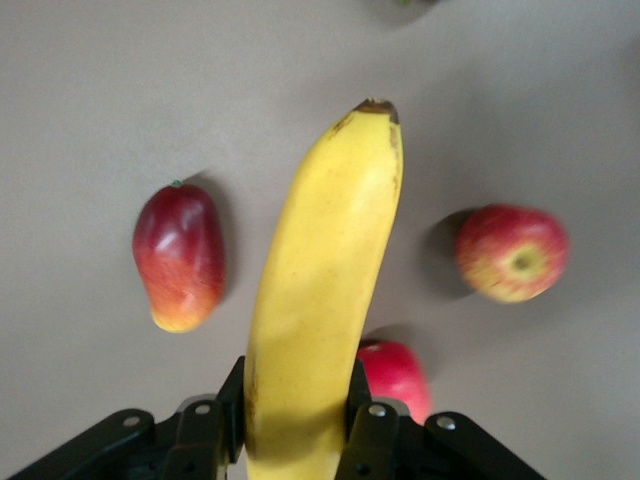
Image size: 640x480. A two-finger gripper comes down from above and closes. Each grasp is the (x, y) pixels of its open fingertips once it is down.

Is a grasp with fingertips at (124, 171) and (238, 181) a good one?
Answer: No

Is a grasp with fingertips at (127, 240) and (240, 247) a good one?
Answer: Yes

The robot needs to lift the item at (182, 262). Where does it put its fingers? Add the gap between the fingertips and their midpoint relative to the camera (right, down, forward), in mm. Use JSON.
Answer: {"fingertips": [[130, 259], [239, 262]], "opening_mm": 87, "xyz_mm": [-111, 14, 310]}

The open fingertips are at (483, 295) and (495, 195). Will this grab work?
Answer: Yes

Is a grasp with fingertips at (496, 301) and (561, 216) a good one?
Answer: Yes

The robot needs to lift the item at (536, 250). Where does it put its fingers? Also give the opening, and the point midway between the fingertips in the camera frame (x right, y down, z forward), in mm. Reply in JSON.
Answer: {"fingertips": [[467, 292], [541, 198]], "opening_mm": 90, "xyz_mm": [140, 2, 301]}

